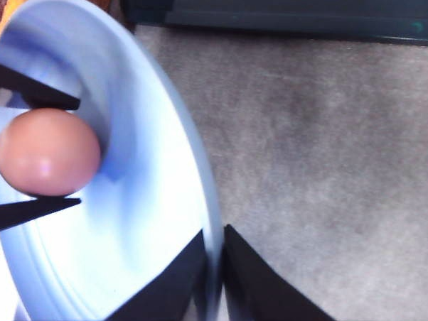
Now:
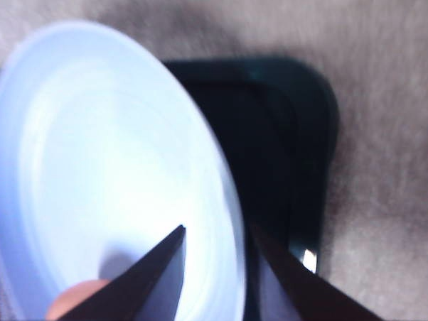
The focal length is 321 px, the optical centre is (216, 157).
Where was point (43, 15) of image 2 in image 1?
out of view
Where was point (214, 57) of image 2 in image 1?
out of view
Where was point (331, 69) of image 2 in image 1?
out of view
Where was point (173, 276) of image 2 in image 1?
on the gripper
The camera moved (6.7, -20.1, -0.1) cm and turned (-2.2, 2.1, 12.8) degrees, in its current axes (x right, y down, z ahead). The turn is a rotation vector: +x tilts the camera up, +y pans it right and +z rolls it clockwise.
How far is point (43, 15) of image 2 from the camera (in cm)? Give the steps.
In image 1: out of view, so can't triangulate
Estimated depth ≈ 20.4 cm
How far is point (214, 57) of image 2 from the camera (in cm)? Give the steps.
In image 1: out of view, so can't triangulate
Estimated depth ≈ 14.0 cm
